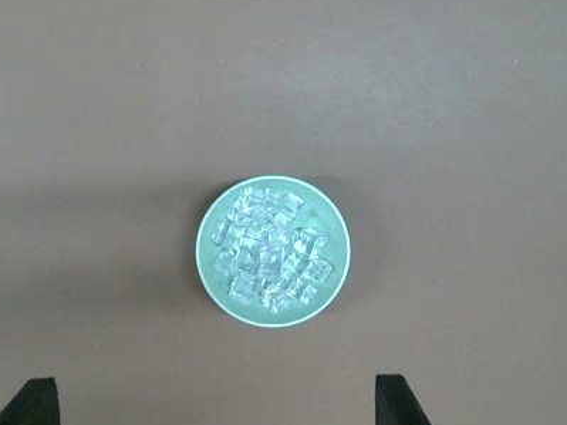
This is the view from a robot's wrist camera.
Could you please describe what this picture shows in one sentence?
A pale green bowl filled with clear, ice-like cubes sits on a plain grey-brown surface, with two dark gripper fingertips visible at the bottom edge.
What's the along-axis gap between the gripper tips and the bowl at (206, 255)? A rough figure will do.
Still 0.34 m.
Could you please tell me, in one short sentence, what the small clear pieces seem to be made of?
They seem to be made of clear plastic, glass or ice.
By how much, and which way, is the bowl at (206, 255) off to the side of the gripper? A rough figure will do.
Probably 0.03 m to the left.
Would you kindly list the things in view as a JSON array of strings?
["pale green bowl", "clear cube-like pieces", "grey-brown surface", "two dark gripper fingertips"]
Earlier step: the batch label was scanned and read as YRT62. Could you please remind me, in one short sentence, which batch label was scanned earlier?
The batch label scanned earlier was YRT62.
